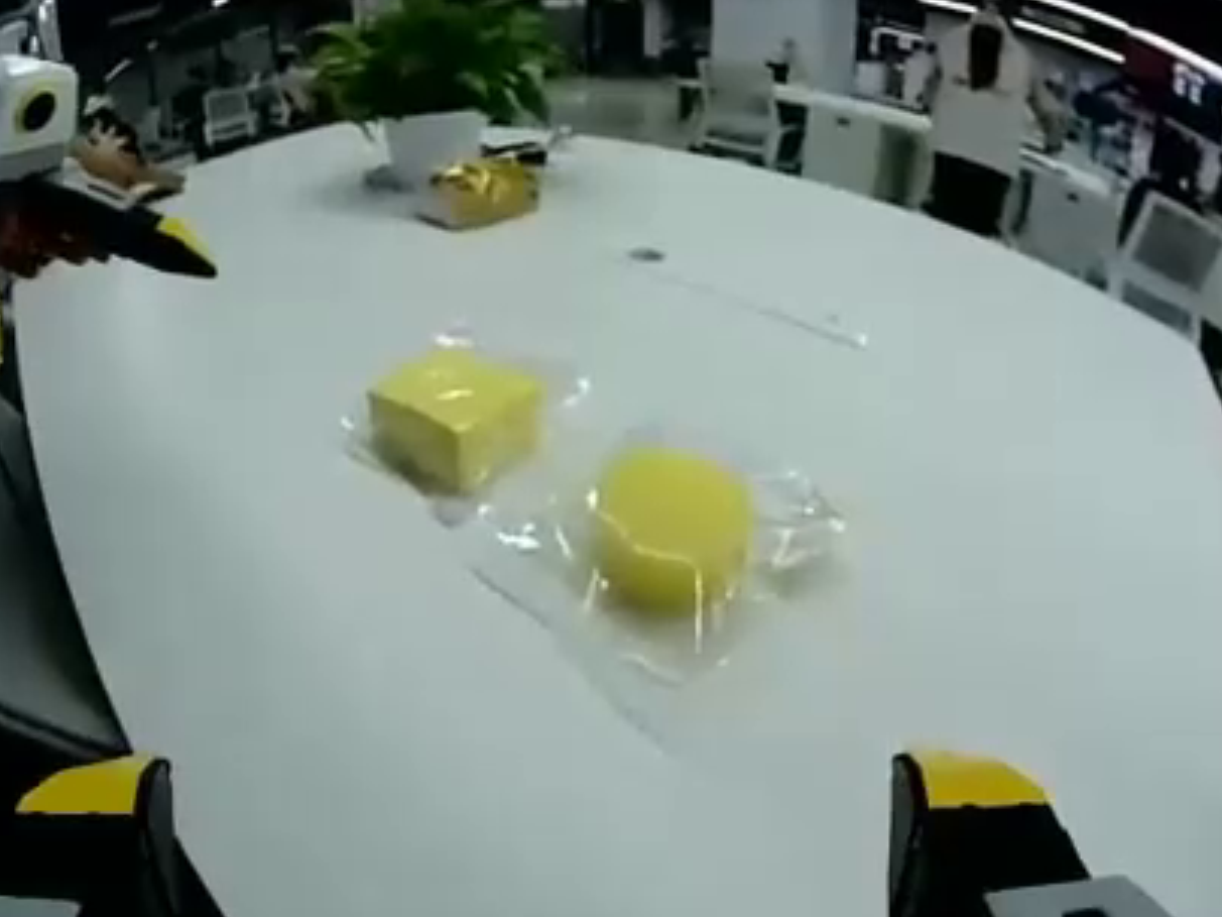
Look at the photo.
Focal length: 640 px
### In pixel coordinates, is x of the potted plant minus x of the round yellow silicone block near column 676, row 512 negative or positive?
negative

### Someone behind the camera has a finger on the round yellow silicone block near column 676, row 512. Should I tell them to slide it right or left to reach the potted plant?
left

